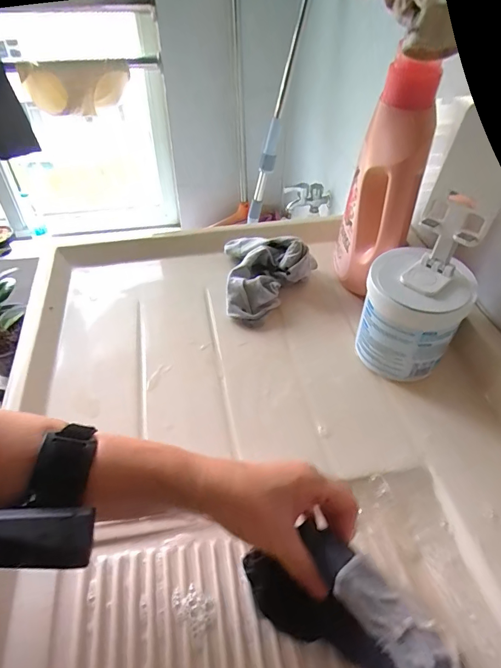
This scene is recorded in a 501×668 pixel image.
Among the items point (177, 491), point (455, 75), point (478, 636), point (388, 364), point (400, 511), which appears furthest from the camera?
point (455, 75)

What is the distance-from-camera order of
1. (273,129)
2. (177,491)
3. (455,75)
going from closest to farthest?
(177,491) → (455,75) → (273,129)

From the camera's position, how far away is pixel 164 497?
30.4 centimetres

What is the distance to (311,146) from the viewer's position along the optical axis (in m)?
1.373

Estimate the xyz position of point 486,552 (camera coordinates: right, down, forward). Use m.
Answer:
(0.221, 0.205, 0.387)

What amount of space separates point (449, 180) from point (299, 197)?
70.0 centimetres

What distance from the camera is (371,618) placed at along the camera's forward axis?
279mm

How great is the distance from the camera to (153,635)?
0.334 m

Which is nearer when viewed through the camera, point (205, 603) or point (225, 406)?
point (205, 603)

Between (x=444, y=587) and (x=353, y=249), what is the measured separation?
0.398m

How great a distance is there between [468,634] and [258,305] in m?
0.406

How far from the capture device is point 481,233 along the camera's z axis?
402mm

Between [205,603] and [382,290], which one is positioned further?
[382,290]

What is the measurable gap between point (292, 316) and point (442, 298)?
206 mm

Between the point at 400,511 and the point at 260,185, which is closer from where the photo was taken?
the point at 400,511

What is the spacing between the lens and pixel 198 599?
0.351 meters

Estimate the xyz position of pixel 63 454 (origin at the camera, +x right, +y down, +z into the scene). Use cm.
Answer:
(-13.2, 8.5, 29.3)

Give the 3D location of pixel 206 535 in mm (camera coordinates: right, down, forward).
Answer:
(-41, 191, 391)

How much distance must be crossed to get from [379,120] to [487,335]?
288mm

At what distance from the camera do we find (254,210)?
1.171 metres

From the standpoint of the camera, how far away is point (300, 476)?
31.5cm

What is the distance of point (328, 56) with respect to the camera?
1057 mm

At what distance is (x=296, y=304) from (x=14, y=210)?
1494 millimetres
